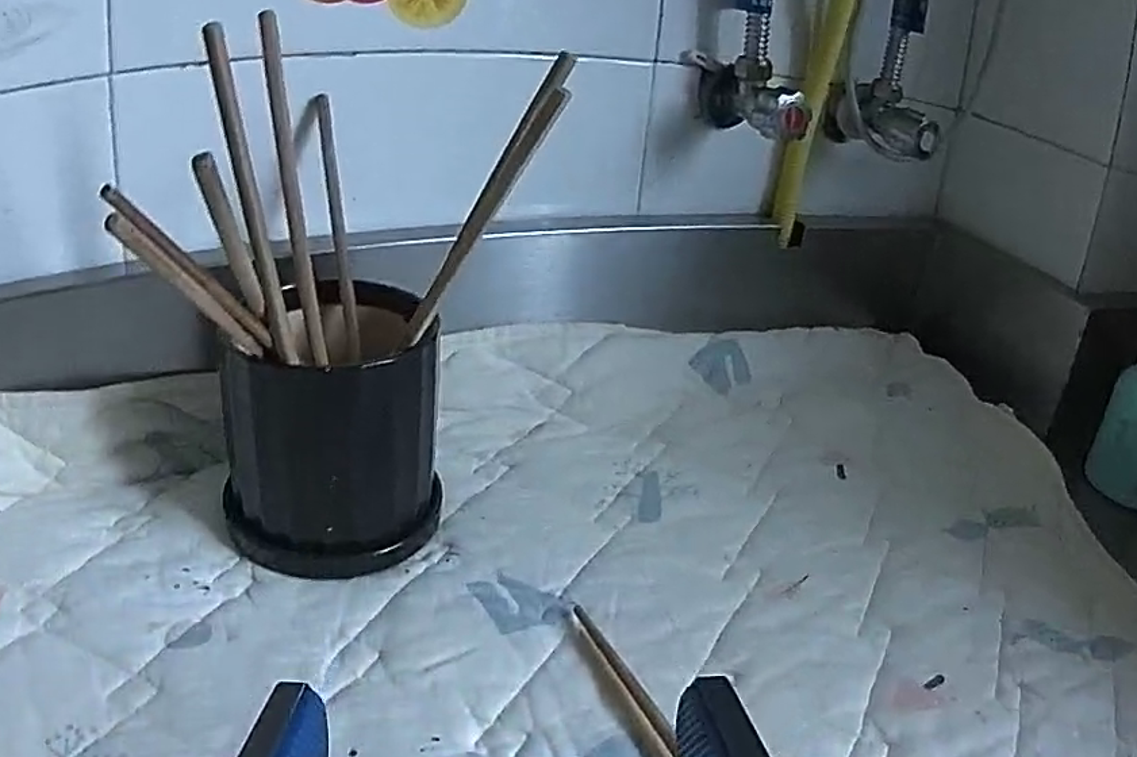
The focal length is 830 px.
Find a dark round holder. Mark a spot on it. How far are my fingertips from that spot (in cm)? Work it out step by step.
Where the fingertips would meet: at (499, 697), depth ≈ 13.1 cm
Dark round holder: at (330, 488), depth ≈ 36.7 cm
Ahead = object depth - fingertip depth = 36.7 - 13.1 = 23.6 cm
Right of the fingertips ≈ -7.6 cm
Down from the fingertips ≈ -3.1 cm
Straight-line distance = sqrt(ahead^2 + right^2 + down^2) = sqrt(23.6^2 + (-7.6)^2 + (-3.1)^2) = 25.0 cm
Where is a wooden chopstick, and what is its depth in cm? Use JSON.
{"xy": [284, 160], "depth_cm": 37.7}
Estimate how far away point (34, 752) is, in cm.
28.0
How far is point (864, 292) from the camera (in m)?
0.626
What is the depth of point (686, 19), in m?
0.467
